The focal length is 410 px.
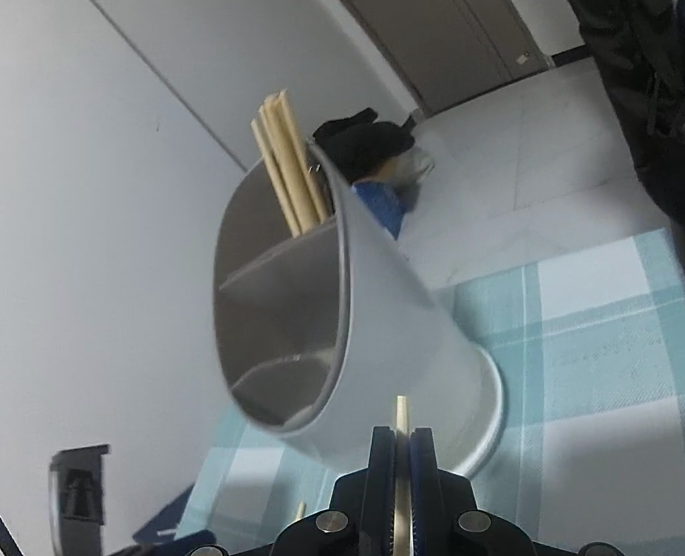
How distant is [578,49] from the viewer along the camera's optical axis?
1.73 metres

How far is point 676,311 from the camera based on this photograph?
0.17 meters

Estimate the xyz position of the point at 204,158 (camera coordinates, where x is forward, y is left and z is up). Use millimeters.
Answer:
(1260, 460, 399)

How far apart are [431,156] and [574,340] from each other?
178.5 centimetres

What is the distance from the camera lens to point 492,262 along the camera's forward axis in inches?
39.07

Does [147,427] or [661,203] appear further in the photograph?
[147,427]

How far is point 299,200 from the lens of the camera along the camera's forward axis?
18.7cm

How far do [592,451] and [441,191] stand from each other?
4.701ft

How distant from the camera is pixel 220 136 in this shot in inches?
52.33

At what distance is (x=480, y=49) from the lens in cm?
200.5

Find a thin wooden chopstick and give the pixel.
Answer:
(400,544)

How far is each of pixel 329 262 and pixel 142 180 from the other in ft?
3.67

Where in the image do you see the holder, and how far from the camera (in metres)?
(386, 339), 0.155 metres

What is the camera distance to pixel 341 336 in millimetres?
142

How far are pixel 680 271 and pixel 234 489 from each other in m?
0.38

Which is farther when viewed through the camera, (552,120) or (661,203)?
(552,120)

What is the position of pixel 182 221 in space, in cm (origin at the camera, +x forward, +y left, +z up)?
(115.0, 48.0, 17.7)

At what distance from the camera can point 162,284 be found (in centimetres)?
106.2

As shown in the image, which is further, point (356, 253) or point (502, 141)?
point (502, 141)
